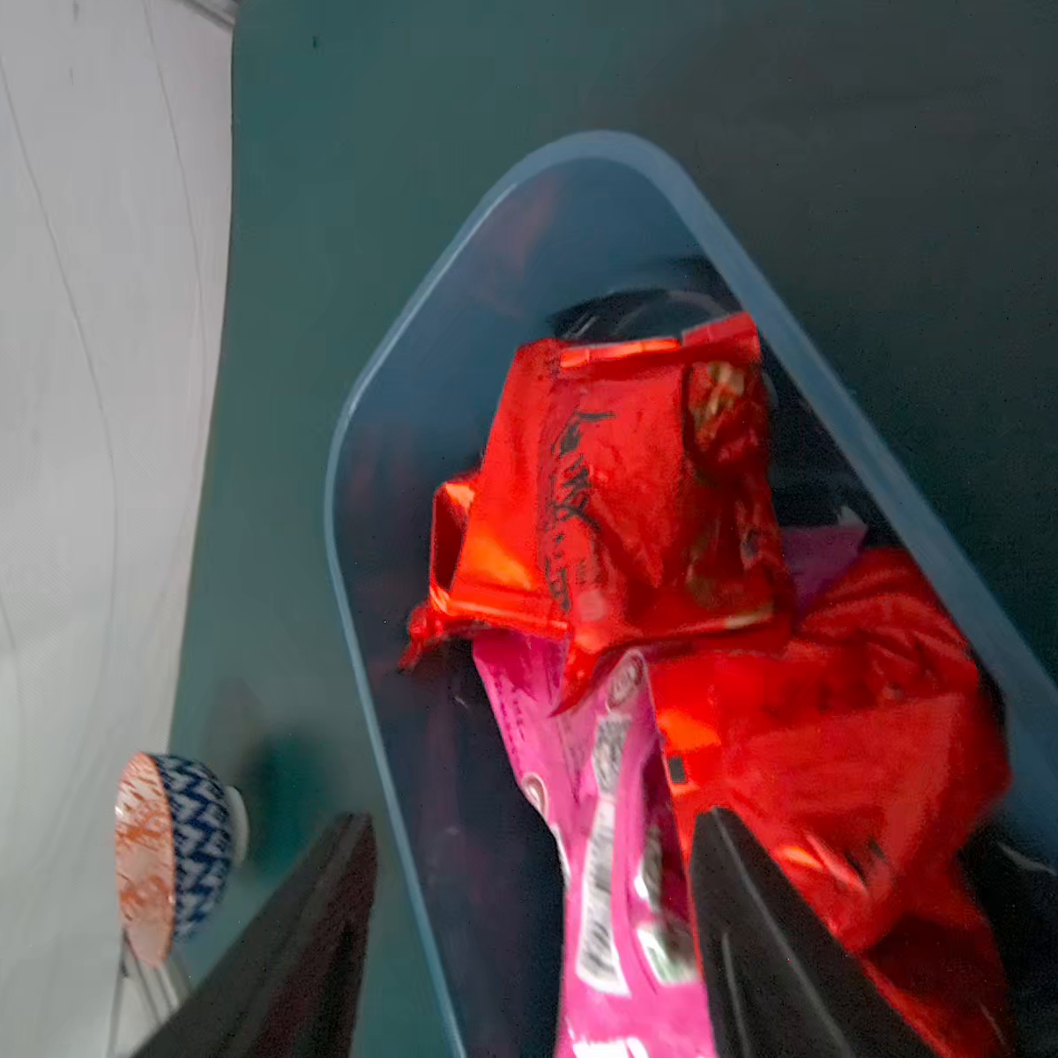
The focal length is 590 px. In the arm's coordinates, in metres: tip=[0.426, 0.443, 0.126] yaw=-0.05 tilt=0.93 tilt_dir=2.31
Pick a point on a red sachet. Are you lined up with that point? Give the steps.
Red sachet: pixel (622, 526)
Spot straight below the gripper: (643, 815)
Error right in the picture: about -0.001 m
Error up in the picture: about 0.054 m
Picture right, in the arm's axes = (cos(yaw), sin(yaw)) = (cos(-0.05), sin(-0.05)) = (0.999, -0.050)
Picture up, in the arm's axes = (-sin(yaw), cos(yaw)) = (0.050, 0.999)
Move = error right * picture right + error up * picture up = -0.001 * (0.999, -0.050) + 0.054 * (0.050, 0.999) = (0.002, 0.054) m
Goal = tip + move = (0.426, 0.443) + (0.002, 0.054) = (0.428, 0.497) m
Distance to move = sqrt(0.002^2 + 0.054^2) = 0.054 m
Lined up (within 0.02 m)? 0.054 >= 0.02, so no
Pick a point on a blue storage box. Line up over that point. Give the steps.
Blue storage box: pixel (598, 222)
Spot straight below the gripper: (643, 815)
Error right in the picture: about -0.026 m
Error up in the picture: about 0.144 m
Picture right, in the arm's axes = (cos(yaw), sin(yaw)) = (cos(-0.05), sin(-0.05)) = (0.999, -0.050)
Picture up, in the arm's axes = (-sin(yaw), cos(yaw)) = (0.050, 0.999)
Move = error right * picture right + error up * picture up = -0.026 * (0.999, -0.050) + 0.144 * (0.050, 0.999) = (-0.019, 0.145) m
Goal = tip + move = (0.426, 0.443) + (-0.019, 0.145) = (0.407, 0.588) m
Distance to move = sqrt((-0.019)^2 + 0.145^2) = 0.146 m
Lined up before moving (within 0.02 m)? 0.146 >= 0.02, so no
